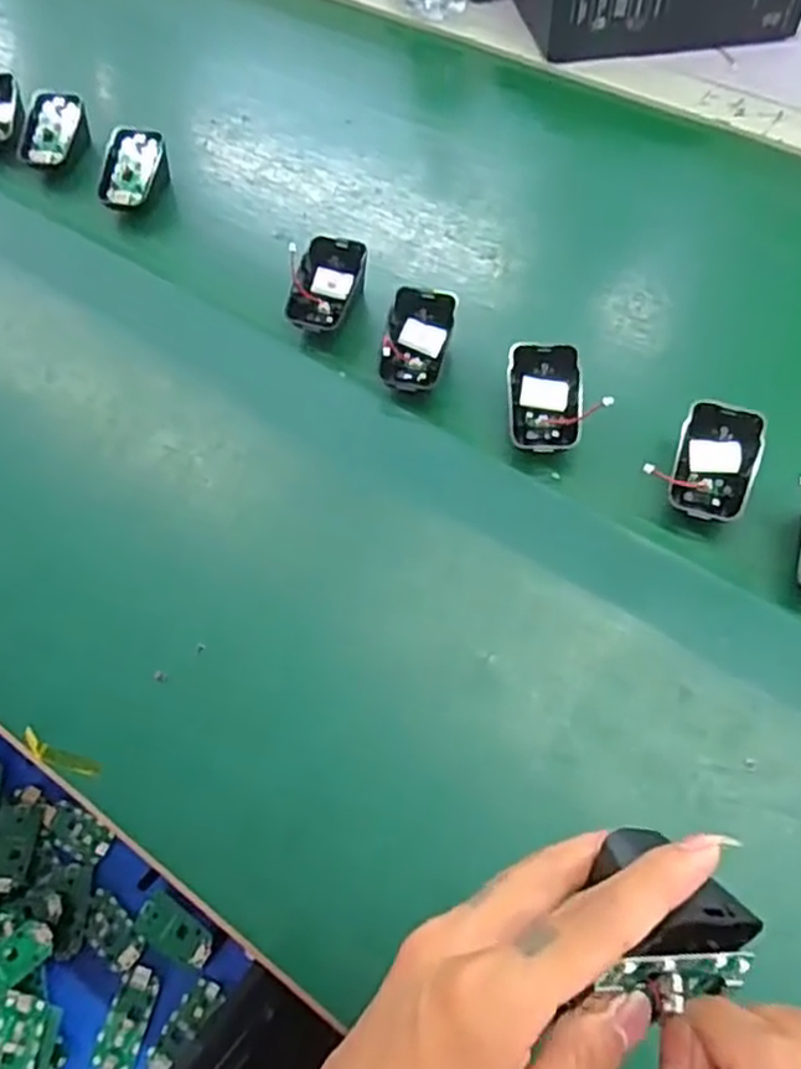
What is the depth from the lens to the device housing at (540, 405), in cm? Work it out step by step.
Opposite edges: (544, 345), (544, 454)
Actual size parallel to the image plane: about 6.8 cm
Apparent size = 454 - 345 = 109 px
Focal length: about 790 px
Distance from the camera = focal length * actual size / apparent size = 790 * 6.8 / 109 = 49.3 cm
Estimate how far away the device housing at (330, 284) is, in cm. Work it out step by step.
Opposite edges: (323, 235), (323, 333)
Actual size parallel to the image plane: about 6.9 cm
Apparent size = 333 - 235 = 98 px
Distance from the camera = focal length * actual size / apparent size = 790 * 6.9 / 98 = 55.6 cm
